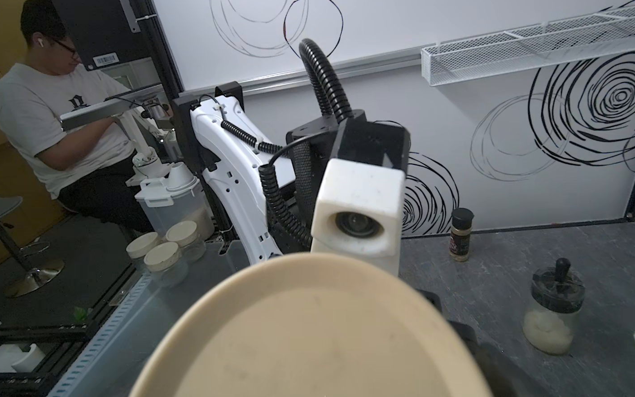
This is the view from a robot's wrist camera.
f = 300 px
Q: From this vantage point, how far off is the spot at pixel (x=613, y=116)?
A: 0.61 m.
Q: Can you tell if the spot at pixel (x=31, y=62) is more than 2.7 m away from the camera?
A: Nope.
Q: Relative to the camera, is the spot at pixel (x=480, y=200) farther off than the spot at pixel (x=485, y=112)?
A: Yep.
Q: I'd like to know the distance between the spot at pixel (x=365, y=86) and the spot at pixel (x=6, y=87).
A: 1.50 m.
